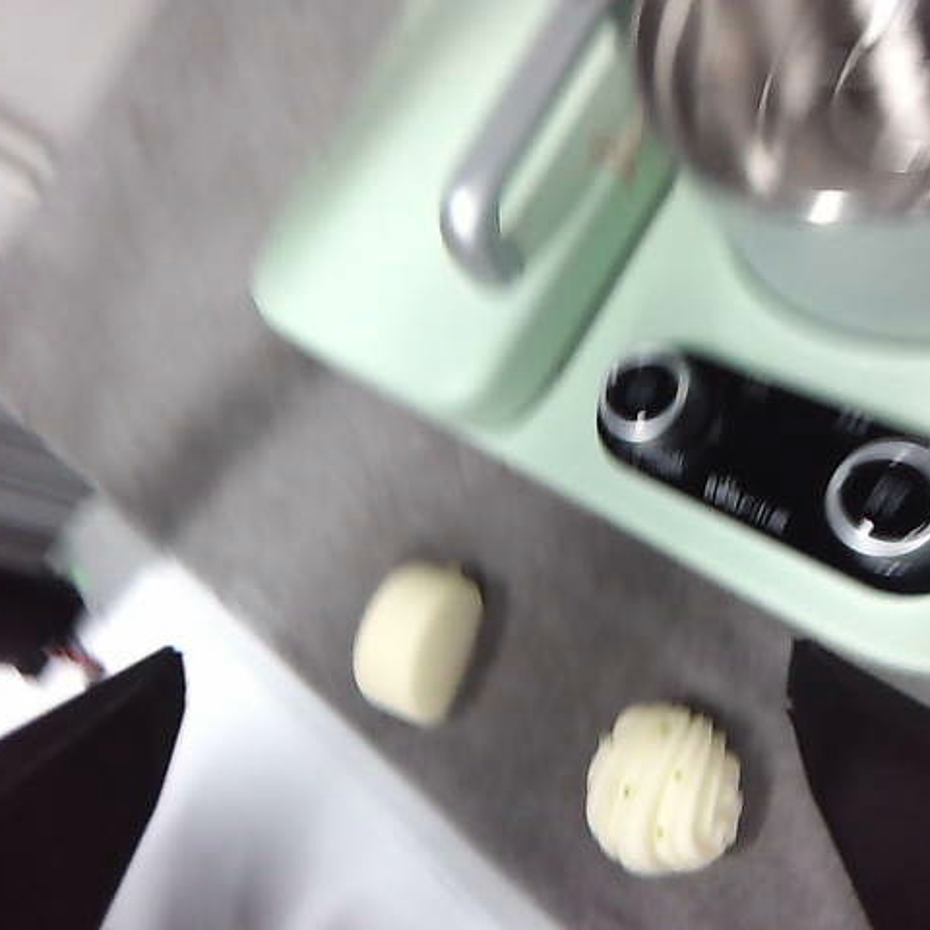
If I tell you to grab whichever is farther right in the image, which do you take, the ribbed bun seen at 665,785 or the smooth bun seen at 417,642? The ribbed bun.
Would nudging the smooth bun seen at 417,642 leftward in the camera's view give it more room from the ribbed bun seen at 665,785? Yes.
